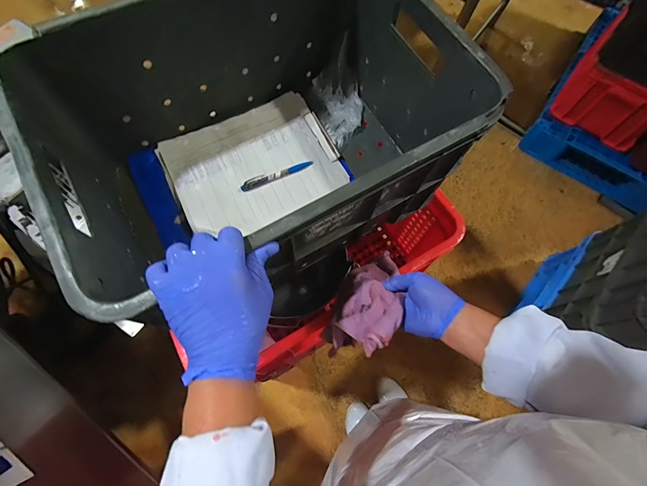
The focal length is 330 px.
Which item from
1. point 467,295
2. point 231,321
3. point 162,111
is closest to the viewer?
point 231,321

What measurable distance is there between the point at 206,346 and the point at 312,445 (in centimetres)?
100.5

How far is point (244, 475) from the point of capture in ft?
0.756

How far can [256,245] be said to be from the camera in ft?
1.023

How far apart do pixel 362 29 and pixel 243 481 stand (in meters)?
0.636

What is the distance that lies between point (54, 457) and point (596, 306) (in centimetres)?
107.5

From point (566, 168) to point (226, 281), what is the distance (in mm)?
1627

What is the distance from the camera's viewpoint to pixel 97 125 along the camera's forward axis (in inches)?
19.66

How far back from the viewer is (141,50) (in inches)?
17.68

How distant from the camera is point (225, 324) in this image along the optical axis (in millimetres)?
272

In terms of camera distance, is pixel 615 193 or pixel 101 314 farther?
pixel 615 193

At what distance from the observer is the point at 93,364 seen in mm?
1055

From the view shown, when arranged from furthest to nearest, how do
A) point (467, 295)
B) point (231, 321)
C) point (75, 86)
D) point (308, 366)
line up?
point (467, 295), point (308, 366), point (75, 86), point (231, 321)

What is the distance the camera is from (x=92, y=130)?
499 millimetres

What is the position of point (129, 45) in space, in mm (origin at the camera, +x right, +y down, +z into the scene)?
(-253, -258, 437)

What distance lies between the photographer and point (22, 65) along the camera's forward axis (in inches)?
14.78

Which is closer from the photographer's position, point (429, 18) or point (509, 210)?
point (429, 18)

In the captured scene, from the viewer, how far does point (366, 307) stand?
0.451m

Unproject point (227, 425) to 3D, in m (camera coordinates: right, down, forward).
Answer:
(-0.071, 0.136, 0.248)

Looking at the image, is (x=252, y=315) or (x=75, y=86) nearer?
(x=252, y=315)

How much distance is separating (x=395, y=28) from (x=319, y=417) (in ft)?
3.597

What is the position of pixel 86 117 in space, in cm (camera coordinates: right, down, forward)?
(-34.0, -18.0, 48.0)

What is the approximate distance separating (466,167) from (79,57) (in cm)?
140.8
